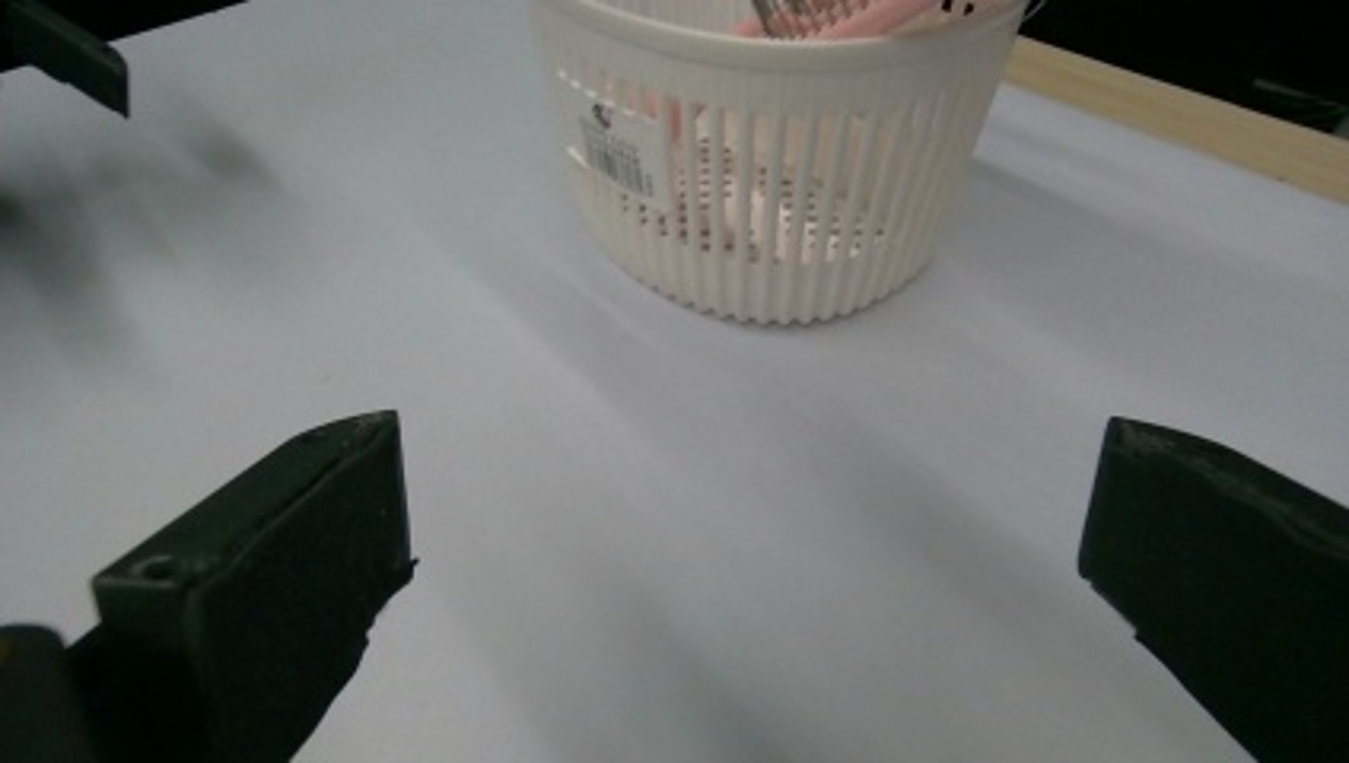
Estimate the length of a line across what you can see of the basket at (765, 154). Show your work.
Real size: about 13.3 cm
Edge pixels: (564, 162), (965, 162)
Size in the image = 965 - 564 = 401 px
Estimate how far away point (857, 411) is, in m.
0.217
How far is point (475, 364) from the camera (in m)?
0.236
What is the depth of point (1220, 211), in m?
0.269
